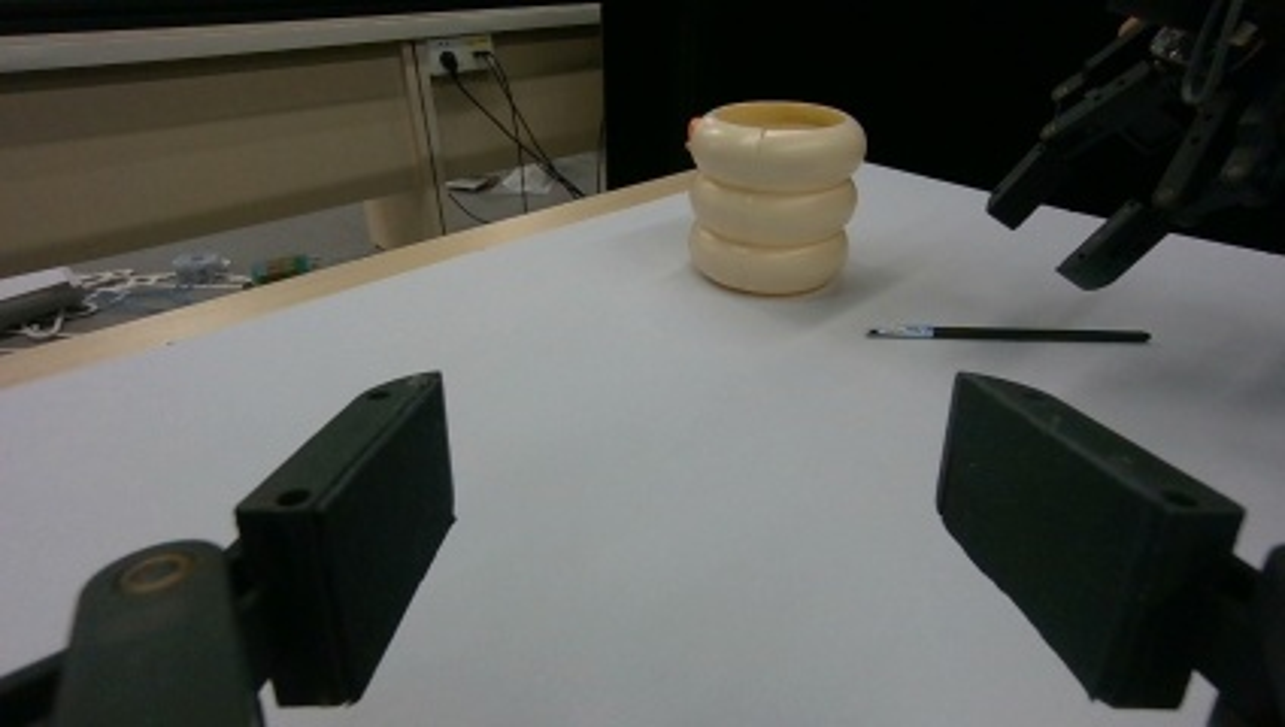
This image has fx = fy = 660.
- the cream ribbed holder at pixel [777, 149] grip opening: 100mm
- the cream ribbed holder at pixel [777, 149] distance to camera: 363mm
